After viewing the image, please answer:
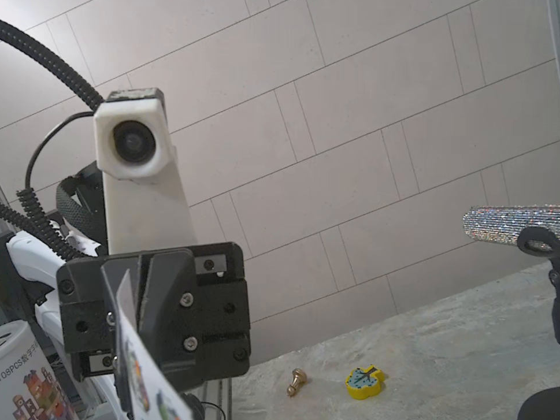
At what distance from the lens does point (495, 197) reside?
0.77m

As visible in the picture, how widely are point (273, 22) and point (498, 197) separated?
1.650 feet

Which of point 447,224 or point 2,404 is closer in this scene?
point 2,404

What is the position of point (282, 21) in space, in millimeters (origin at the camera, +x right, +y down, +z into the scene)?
(-1, -297, 681)

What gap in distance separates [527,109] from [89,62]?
77.0cm

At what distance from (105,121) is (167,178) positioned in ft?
0.14

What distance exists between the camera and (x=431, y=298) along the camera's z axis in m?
0.80

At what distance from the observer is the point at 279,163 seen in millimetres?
730

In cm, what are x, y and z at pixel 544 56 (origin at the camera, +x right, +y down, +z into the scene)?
(43.3, -23.7, 72.4)

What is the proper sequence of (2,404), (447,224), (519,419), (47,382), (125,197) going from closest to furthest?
(125,197)
(519,419)
(2,404)
(47,382)
(447,224)

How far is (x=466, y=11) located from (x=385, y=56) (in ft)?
0.46

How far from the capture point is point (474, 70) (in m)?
0.72

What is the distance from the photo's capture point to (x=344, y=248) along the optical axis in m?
0.77

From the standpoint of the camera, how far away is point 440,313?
0.69 meters

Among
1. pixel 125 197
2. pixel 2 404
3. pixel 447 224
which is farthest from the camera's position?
pixel 447 224

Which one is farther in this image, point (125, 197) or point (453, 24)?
point (453, 24)

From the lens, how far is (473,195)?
0.77 m

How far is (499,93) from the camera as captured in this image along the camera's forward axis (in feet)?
2.40

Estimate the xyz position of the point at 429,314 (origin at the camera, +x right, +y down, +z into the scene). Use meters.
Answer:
(0.250, 0.169, 0.698)

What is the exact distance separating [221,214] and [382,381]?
38.1 cm

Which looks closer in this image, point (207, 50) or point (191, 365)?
point (191, 365)

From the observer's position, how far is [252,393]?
65.1 cm

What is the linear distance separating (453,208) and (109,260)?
2.313 feet
